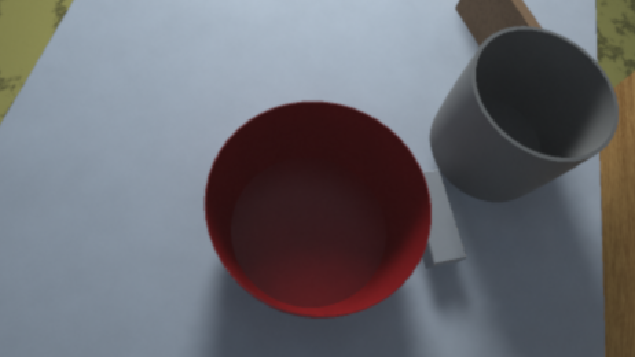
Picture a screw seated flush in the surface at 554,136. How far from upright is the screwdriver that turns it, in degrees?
approx. 87°
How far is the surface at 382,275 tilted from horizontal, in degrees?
approx. 74°
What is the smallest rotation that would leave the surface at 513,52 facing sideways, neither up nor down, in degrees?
approx. 1°
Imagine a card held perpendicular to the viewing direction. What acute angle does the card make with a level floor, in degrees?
approx. 24°
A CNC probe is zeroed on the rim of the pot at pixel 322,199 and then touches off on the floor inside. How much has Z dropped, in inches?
approx. 2.7 inches
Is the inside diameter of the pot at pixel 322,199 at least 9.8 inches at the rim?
no
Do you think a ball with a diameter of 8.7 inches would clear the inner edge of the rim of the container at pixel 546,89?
no
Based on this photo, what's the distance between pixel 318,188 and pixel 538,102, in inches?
approx. 8.9 inches
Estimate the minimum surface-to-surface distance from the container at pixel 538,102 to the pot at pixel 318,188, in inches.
approx. 2.1 inches
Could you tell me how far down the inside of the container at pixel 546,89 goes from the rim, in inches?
approx. 3.6 inches
